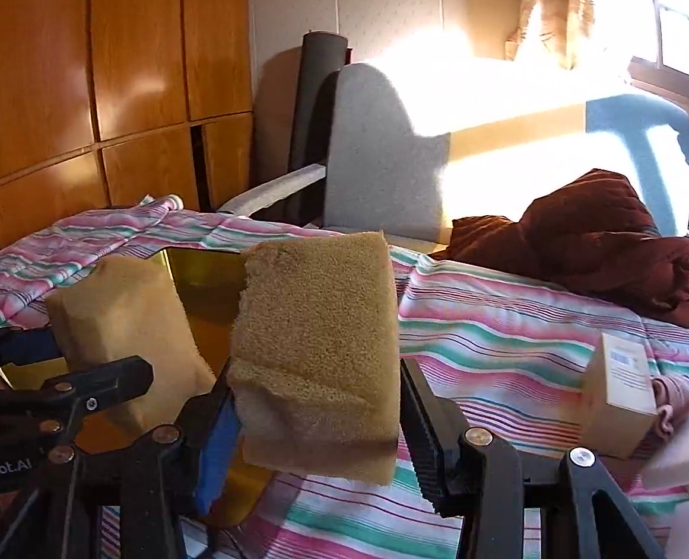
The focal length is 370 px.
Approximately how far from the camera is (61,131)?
2.287 feet

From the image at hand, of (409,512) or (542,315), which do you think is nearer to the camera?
(409,512)

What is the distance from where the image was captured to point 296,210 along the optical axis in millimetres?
1231

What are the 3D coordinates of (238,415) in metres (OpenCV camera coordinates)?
(-0.030, 0.040, 0.098)

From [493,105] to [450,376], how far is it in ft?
2.760

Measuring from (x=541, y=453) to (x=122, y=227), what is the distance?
0.763 metres

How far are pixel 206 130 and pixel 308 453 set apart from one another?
1.287 meters

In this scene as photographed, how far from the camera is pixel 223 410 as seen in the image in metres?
0.088

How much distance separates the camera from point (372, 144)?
102.2 centimetres

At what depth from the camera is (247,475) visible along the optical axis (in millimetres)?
163

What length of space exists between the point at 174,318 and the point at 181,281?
0.299m

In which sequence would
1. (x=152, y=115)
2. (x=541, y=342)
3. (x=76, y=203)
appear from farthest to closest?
(x=152, y=115), (x=76, y=203), (x=541, y=342)

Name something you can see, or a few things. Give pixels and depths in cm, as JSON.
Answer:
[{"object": "tray", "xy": [204, 279], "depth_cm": 42.6}]

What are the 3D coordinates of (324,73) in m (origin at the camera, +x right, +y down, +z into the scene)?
(-0.058, -0.709, 1.114)

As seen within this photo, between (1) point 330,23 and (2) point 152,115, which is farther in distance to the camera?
(1) point 330,23

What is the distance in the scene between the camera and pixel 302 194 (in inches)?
46.71

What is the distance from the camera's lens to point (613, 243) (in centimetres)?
36.0

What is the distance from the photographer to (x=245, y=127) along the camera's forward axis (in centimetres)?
140.9
